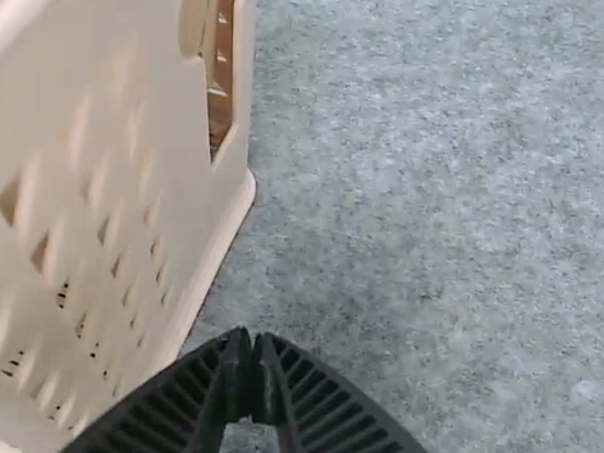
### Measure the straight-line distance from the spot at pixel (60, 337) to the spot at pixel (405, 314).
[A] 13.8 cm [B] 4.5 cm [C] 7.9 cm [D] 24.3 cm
[A] 13.8 cm

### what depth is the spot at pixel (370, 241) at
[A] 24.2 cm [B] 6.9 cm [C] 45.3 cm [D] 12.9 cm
[A] 24.2 cm

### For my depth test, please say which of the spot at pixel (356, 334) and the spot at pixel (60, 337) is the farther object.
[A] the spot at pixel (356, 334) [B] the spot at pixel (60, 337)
[A] the spot at pixel (356, 334)

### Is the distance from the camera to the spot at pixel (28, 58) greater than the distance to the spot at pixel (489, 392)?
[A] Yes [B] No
[B] No

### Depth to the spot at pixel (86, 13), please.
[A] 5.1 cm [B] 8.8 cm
[B] 8.8 cm

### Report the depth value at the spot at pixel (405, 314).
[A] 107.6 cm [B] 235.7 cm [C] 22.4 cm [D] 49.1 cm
[C] 22.4 cm

